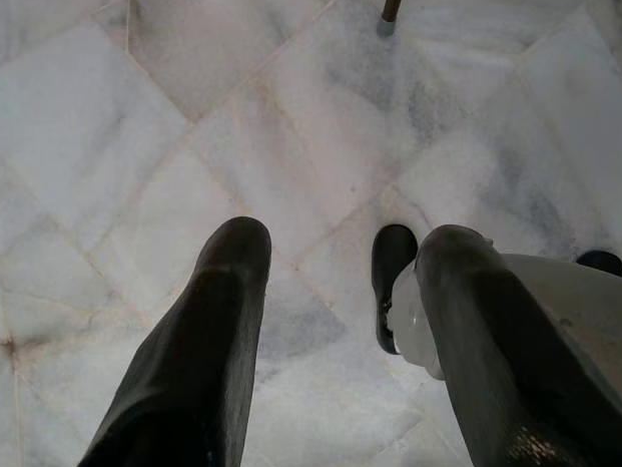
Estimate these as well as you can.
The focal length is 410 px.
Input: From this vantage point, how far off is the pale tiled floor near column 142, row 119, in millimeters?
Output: 667 mm
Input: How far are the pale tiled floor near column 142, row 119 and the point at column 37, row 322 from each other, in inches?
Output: 15.7 in
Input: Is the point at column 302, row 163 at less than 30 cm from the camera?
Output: no
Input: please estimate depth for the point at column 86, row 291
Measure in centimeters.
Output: 69.8 cm
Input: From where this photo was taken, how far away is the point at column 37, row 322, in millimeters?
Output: 713 mm
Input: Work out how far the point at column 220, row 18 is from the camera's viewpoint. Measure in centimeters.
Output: 64.4 cm
